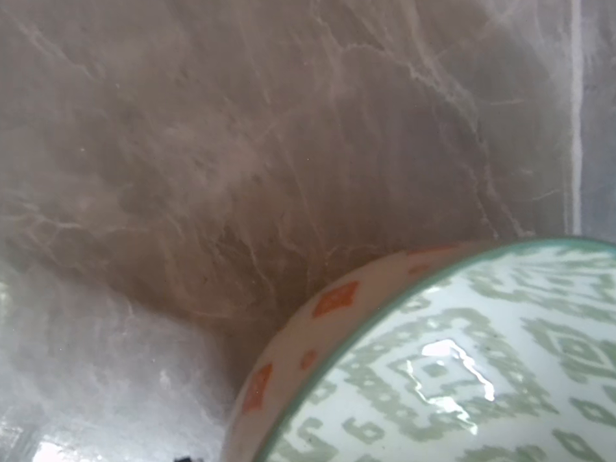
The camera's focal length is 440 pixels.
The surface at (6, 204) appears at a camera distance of 9.3 centimetres.
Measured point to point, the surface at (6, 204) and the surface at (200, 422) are 7.8 centimetres apart.
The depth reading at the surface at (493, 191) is 15.5 centimetres.
